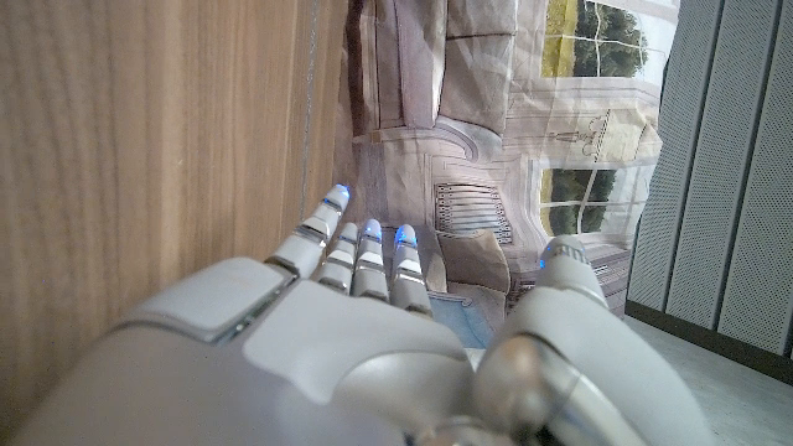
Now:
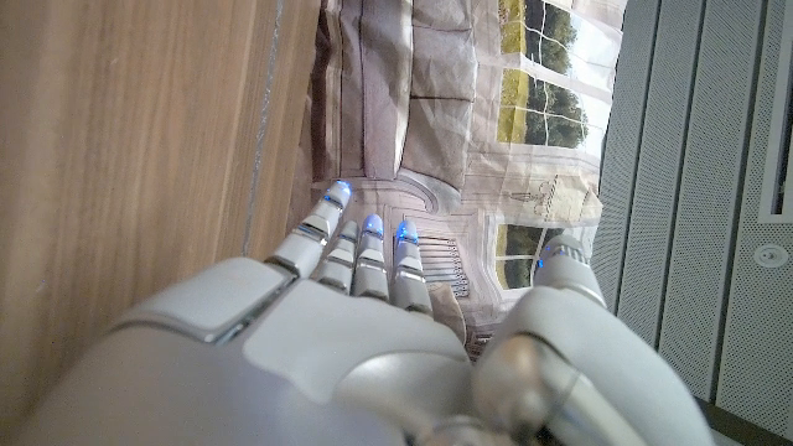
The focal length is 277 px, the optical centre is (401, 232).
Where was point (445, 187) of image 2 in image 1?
[485, 133]
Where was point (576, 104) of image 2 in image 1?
[634, 26]
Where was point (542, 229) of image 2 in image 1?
[591, 171]
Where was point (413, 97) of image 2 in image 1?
[449, 38]
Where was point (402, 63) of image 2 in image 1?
[436, 3]
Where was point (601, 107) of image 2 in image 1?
[664, 27]
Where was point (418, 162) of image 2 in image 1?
[456, 109]
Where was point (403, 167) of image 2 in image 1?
[441, 115]
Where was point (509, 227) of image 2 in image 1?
[555, 171]
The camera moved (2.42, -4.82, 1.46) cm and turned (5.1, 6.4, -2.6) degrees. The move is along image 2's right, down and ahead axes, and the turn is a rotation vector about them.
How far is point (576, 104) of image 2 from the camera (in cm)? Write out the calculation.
In image 1: (634, 26)
Lens distortion: small, but non-square pixels can throw off triangulation
Depth by eye: about 70.3 cm
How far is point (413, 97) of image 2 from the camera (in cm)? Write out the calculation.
In image 1: (449, 38)
Lens distortion: small, but non-square pixels can throw off triangulation
Depth by eye: about 63.9 cm
